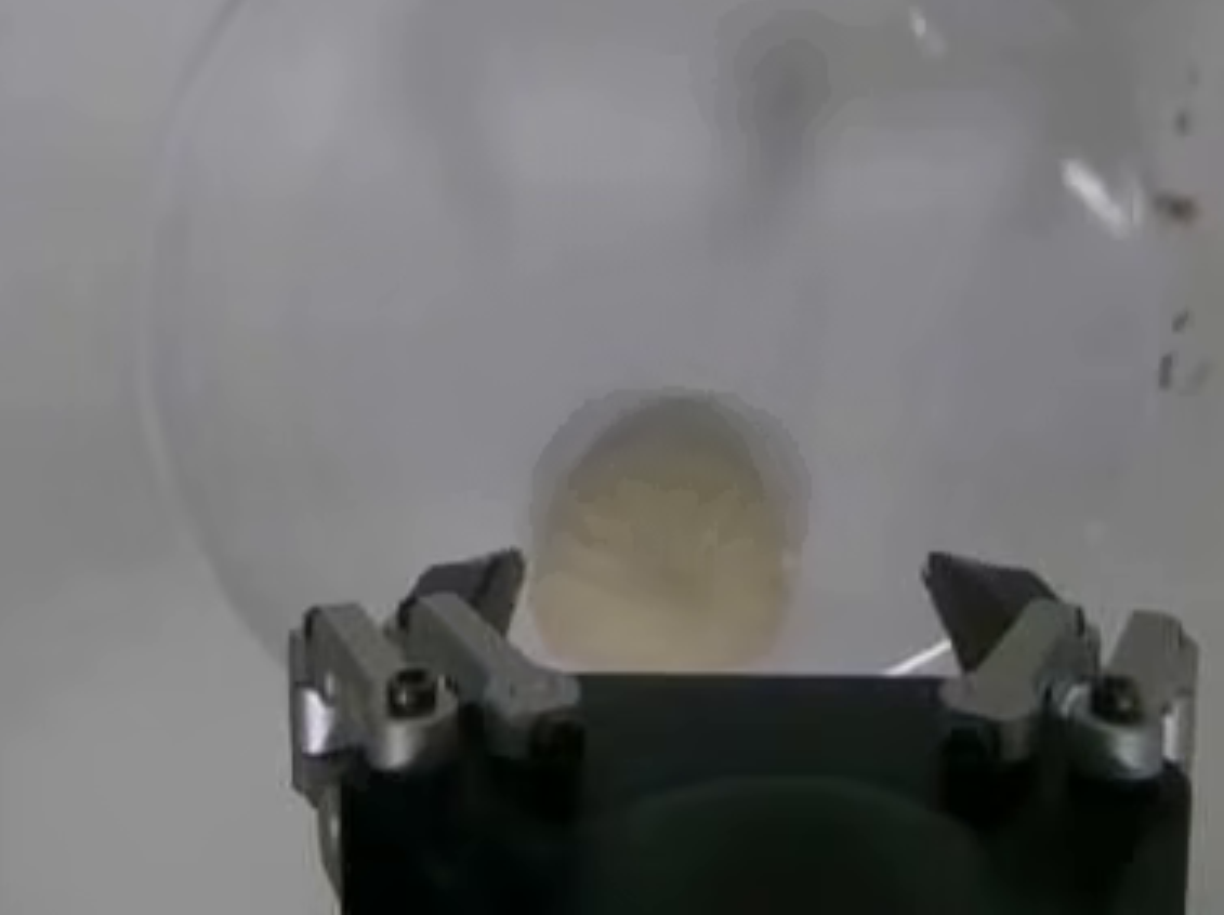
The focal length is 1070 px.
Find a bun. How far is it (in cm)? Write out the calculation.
Position in the image: (725, 592)
Opposite edges: (540, 536), (787, 536)
Apparent size = 787 - 540 = 247 px
True size ≈ 8.2 cm
Depth = focal length × true size / apparent size = 1070 × 8.2 / 247 = 35.5 cm
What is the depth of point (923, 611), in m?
0.36
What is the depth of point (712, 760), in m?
0.14
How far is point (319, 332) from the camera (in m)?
0.34
